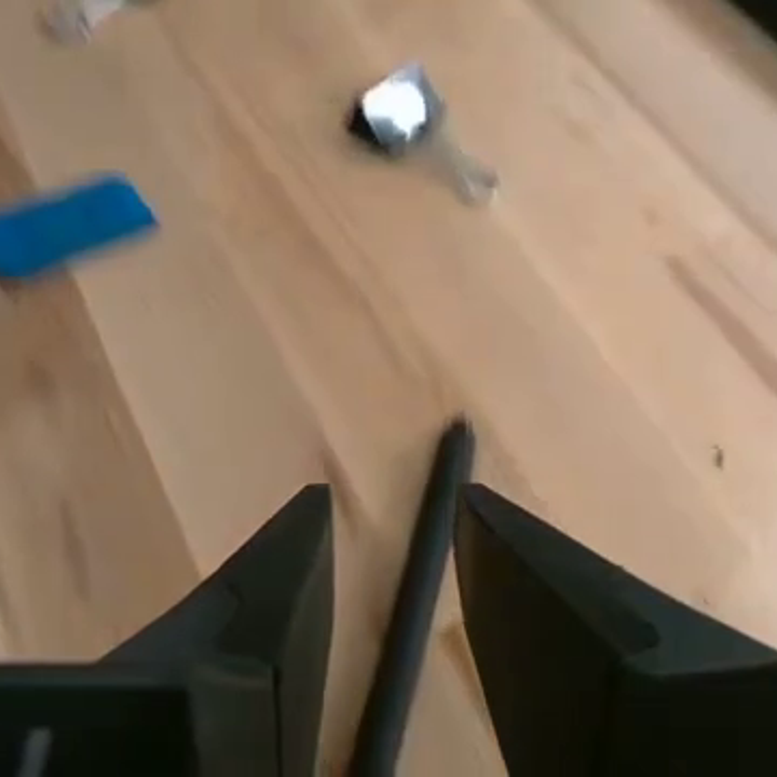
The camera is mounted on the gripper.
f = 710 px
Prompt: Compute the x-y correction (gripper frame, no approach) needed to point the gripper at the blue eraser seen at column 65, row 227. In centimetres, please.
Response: 9.0 cm to the left; 2.8 cm up

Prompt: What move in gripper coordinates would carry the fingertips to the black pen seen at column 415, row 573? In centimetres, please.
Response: 0.8 cm to the right; 4.6 cm down; 4.8 cm forward

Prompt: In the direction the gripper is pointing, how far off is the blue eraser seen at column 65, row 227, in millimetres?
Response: 110 mm

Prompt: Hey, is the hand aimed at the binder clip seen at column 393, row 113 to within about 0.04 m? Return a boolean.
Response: False

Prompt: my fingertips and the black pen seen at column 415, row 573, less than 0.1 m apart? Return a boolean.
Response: True

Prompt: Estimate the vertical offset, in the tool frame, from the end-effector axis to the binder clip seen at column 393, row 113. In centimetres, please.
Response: 6.0 cm up

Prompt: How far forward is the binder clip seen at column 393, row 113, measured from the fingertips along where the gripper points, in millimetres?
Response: 167 mm

